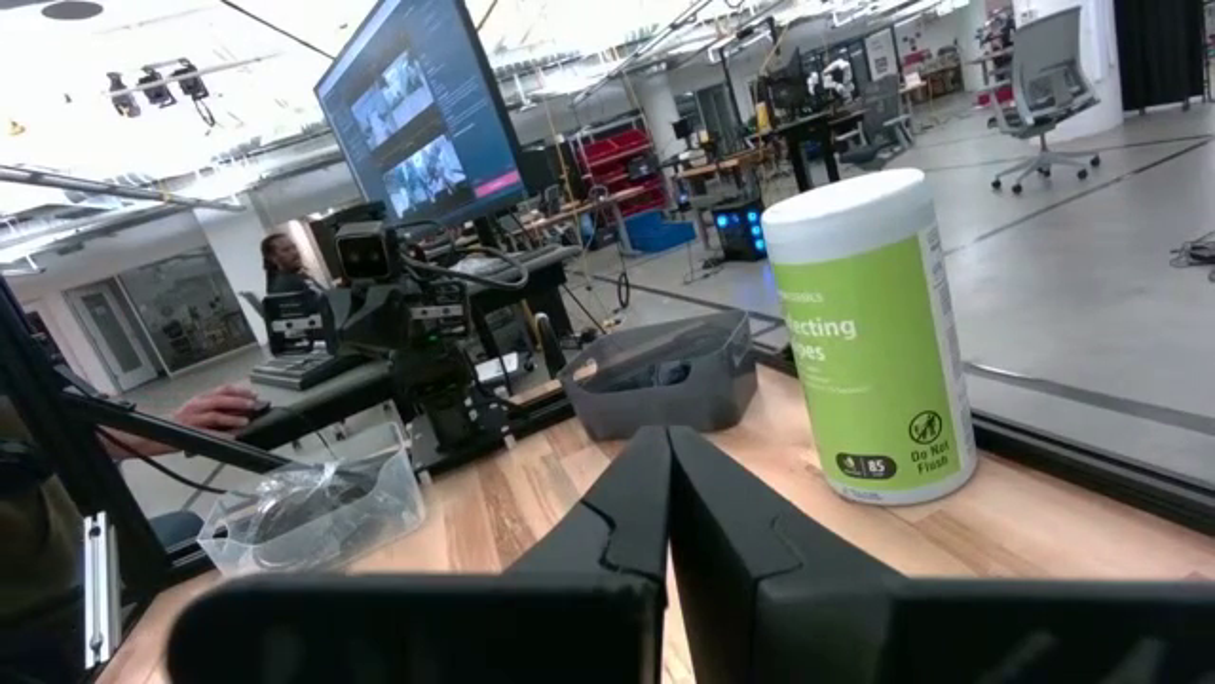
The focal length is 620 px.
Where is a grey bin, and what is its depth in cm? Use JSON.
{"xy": [665, 373], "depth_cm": 65.3}
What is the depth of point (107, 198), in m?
4.546
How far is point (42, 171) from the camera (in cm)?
398.9
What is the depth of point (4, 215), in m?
4.306
